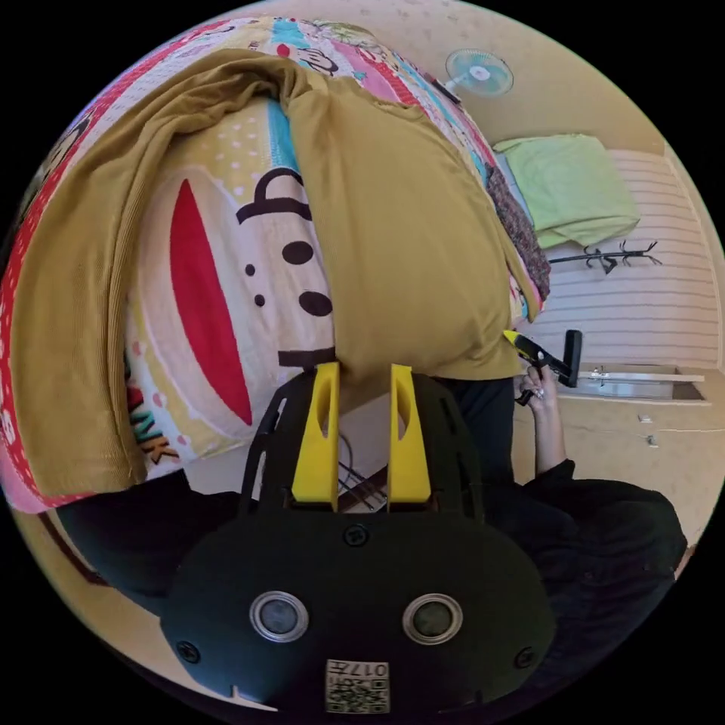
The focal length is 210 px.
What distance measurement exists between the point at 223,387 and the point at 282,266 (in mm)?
86

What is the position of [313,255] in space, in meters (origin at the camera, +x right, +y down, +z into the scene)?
(-0.038, -0.082, 0.137)

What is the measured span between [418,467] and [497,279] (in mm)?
389

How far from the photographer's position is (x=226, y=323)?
107 millimetres

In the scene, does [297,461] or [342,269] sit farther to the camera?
[342,269]

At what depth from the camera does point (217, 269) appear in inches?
3.96

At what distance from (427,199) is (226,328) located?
28.9 centimetres

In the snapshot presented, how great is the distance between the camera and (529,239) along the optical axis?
59.7 centimetres

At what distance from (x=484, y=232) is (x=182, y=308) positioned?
464mm

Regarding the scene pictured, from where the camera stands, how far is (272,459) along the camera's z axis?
0.070 m

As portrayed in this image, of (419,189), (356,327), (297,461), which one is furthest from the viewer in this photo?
(419,189)

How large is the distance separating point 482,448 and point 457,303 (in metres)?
0.275

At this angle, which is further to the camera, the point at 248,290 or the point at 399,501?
the point at 248,290

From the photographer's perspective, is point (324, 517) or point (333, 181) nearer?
point (324, 517)

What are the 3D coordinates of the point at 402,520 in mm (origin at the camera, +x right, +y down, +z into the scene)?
(10, 41, 49)

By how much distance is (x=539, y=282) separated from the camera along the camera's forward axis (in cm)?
65.2

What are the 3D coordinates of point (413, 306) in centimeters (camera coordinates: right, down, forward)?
(4.6, -6.1, 19.5)

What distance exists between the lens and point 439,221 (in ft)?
0.766

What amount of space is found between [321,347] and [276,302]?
0.044 meters

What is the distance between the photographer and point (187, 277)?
9.0cm

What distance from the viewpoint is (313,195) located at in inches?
5.03

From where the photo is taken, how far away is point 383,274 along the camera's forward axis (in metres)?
0.172

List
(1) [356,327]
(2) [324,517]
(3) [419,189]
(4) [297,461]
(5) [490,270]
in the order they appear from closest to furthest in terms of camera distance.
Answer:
(2) [324,517], (4) [297,461], (1) [356,327], (3) [419,189], (5) [490,270]
